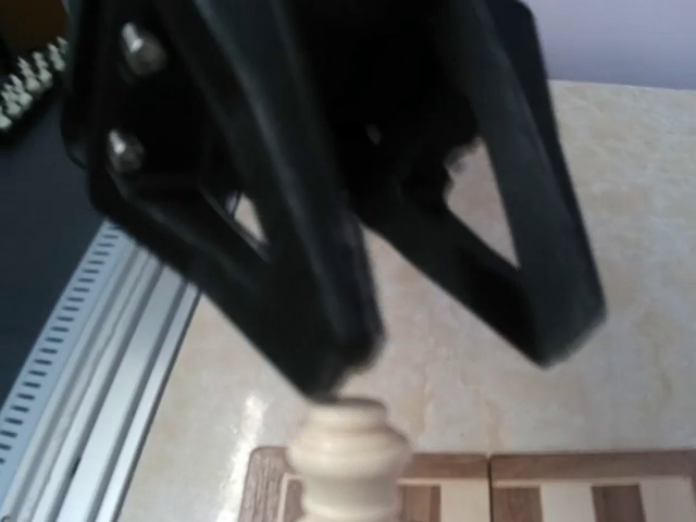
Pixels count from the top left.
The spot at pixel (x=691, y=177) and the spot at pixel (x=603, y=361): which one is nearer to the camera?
The spot at pixel (x=603, y=361)
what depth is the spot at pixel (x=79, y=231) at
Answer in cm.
52 cm
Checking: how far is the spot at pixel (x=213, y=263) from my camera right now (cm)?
9 cm
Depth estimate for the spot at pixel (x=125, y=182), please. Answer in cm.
11 cm
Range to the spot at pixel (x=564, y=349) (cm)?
9 cm
